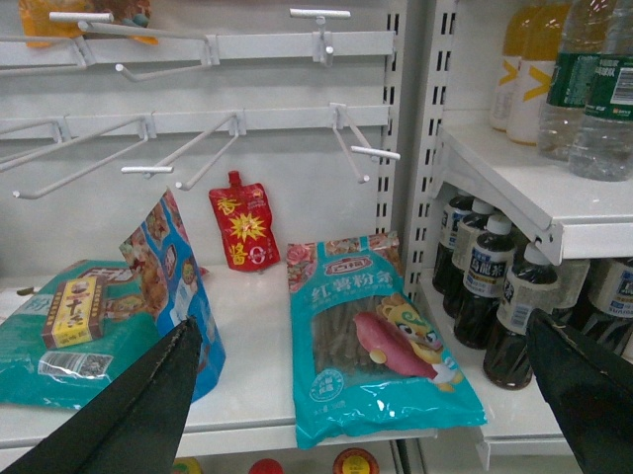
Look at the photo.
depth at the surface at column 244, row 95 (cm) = 58.5
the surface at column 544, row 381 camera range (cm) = 9.4
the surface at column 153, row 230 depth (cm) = 40.7
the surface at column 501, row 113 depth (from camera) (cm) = 58.1
